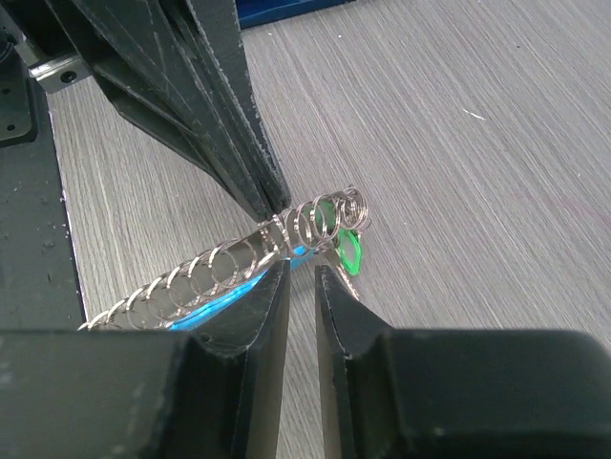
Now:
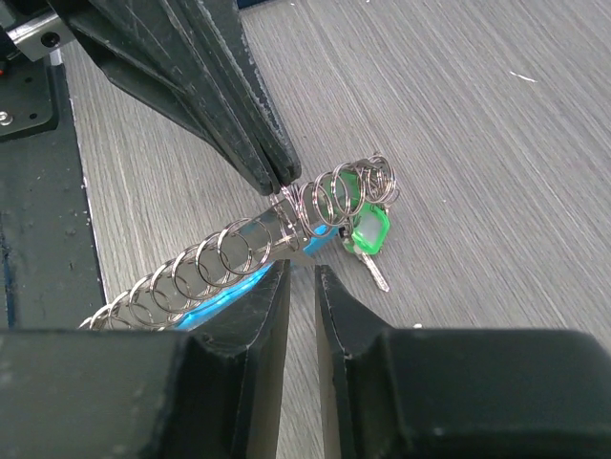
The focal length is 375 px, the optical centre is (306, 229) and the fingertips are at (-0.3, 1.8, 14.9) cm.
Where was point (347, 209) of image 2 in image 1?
[323, 234]
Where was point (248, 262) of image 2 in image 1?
[234, 277]
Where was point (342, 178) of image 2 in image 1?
[320, 207]
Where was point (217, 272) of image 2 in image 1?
[206, 284]
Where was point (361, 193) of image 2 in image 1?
[336, 220]
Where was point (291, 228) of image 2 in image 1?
[276, 249]
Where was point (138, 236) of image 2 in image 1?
[118, 250]
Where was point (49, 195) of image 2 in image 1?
[26, 207]
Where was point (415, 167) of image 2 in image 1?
[380, 192]
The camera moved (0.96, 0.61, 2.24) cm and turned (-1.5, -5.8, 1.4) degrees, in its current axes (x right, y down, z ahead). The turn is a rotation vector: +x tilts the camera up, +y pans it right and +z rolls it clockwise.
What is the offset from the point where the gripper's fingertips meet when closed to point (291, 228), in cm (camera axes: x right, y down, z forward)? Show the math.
Same point in image 1: (276, 249)
Lens distortion: small
Corrected for the turn = (276, 249) rotated by (1.5, 5.8, -1.4) degrees = (314, 239)
Shift in x = 314 − 291 = 23 px
Pixels from centre = 314 − 306 = 8 px
Depth = (focal length × move right − pixels from centre × move ahead) ÷ shift = (375 × 0.96 − 8 × 2.24) ÷ 23 = (360 − 17.92) ÷ 23 = 342.08 ÷ 23 = 14.9 cm
Right of the camera = (x − centre x) × depth ÷ focal length = (291 − 306) × 14.9 ÷ 375 = -0.6 cm
Down from the camera = (y − centre y) × depth ÷ focal length = (228 − 229) × 14.9 ÷ 375 = 0.0 cm
Offset = (right, down, depth) − fingertips = (-0.6, 0.0, 14.9) − (-0.3, 1.8, 14.9) = (-0.3, -1.8, 0.0) cm
Between the fingers? maybe
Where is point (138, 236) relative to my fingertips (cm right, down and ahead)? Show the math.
Same point in image 1: (118, 250)
Lens distortion: small
Corrected for the turn = (118, 250) rotated by (1.5, 5.8, -1.4) degrees = (164, 243)
Shift in x = 164 − 138 = 26 px
Pixels from centre = 164 − 306 = -142 px
Depth = (focal length × move right − pixels from centre × move ahead) ÷ shift = (375 × 0.96 − (-142) × 2.24) ÷ 26 = (360 − (-318.08)) ÷ 26 = 678.08 ÷ 26 = 26.1 cm
Right of the camera = (x − centre x) × depth ÷ focal length = (138 − 306) × 26.1 ÷ 375 = -11.7 cm
Down from the camera = (y − centre y) × depth ÷ focal length = (236 − 229) × 26.1 ÷ 375 = 0.5 cm
Offset = (right, down, depth) − fingertips = (-11.7, 0.5, 26.1) − (-0.3, 1.8, 14.9) = (-11.4, -1.3, 11.2) cm
Between the fingers? no
